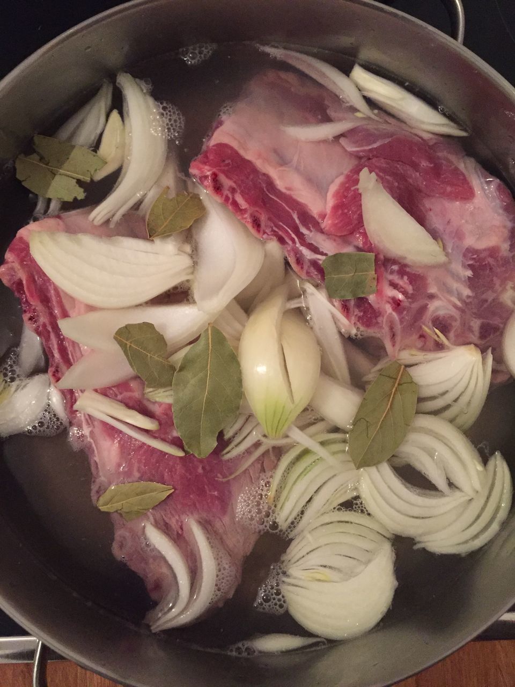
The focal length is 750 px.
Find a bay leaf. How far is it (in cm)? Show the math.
Position in the image: (206, 392)
Endpoints: (196, 455), (216, 328)
Span in pixels = √((216 − 196)² + (455 − 328)²) = 129 px
Real span ≈ 6.0 cm
Distance = focal length × real span ÷ span in pixels = 750 × 6.0 ÷ 129 = 34.9 cm
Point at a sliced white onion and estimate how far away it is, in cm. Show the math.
Position in the image: (108, 267)
Endpoints: (32, 256), (189, 277)
Span in pixels = √((189 − 32)² + (277 − 256)²) = 158 px
Real span ≈ 7.7 cm
Distance = focal length × real span ÷ span in pixels = 750 × 7.7 ÷ 158 = 36.6 cm
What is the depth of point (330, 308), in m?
0.374
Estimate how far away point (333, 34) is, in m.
0.390
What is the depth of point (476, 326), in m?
0.377
